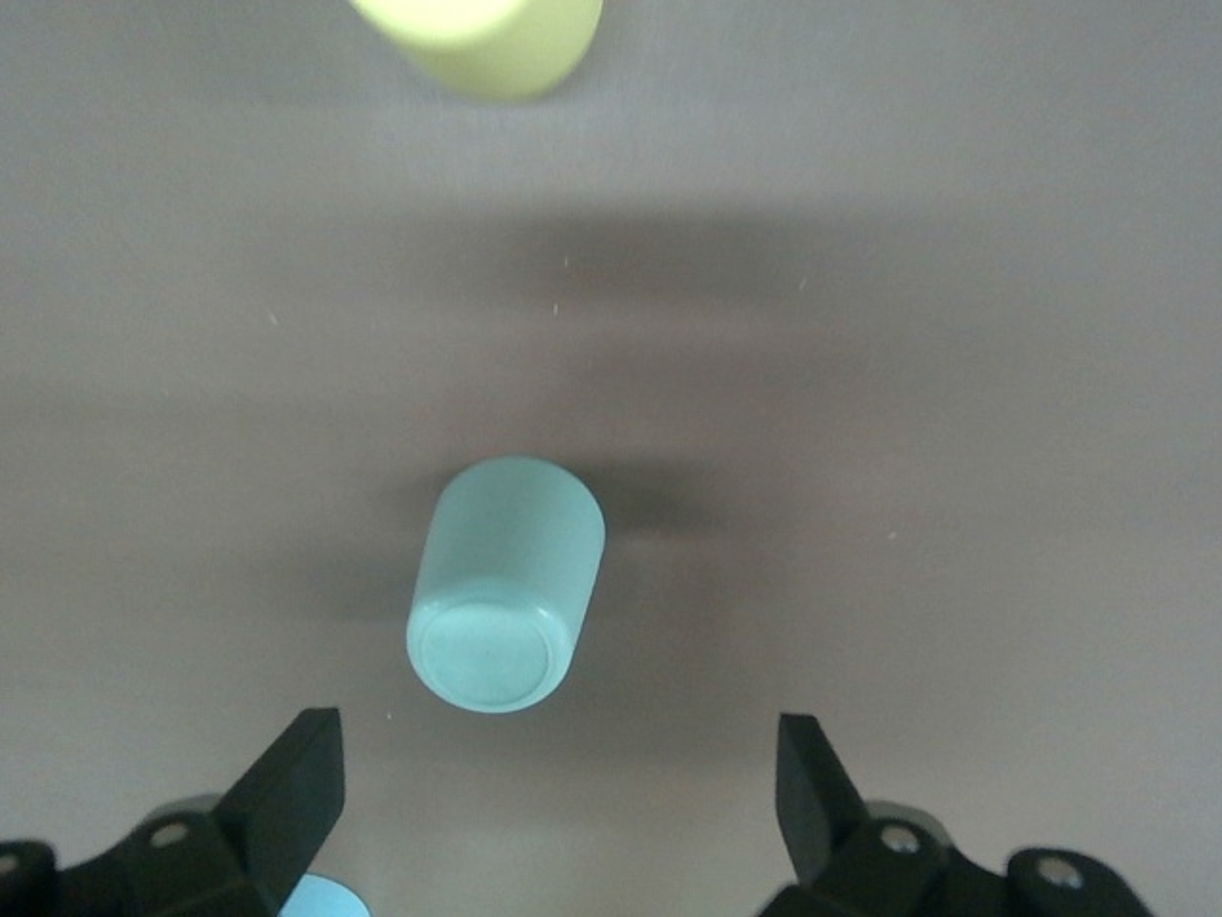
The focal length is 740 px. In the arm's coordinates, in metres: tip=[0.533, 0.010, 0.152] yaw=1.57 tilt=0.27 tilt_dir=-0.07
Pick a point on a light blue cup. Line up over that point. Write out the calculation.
Light blue cup: at (516, 533)
Going straight down, the gripper lands at: (592, 463)
Error right in the picture ≈ -0.026 m
Error up in the picture ≈ -0.007 m
Picture right, in the arm's axes = (cos(yaw), sin(yaw)) = (cos(1.57), sin(1.57)) = (0.001, 1.000)
Picture up, in the arm's axes = (-sin(yaw), cos(yaw)) = (-1.000, 0.001)
Move = error right × picture right + error up × picture up = -0.026 × (0.001, 1.000) + (-0.007) × (-1.000, 0.001) = (0.007, -0.026) m
Goal = tip + move = (0.533, 0.010) + (0.007, -0.026) = (0.540, -0.016) m
Distance to move = √(0.007² + (-0.026)²) = 0.027 m
Lined up before the move (within 0.02 m)? 0.027 ≥ 0.02, so no
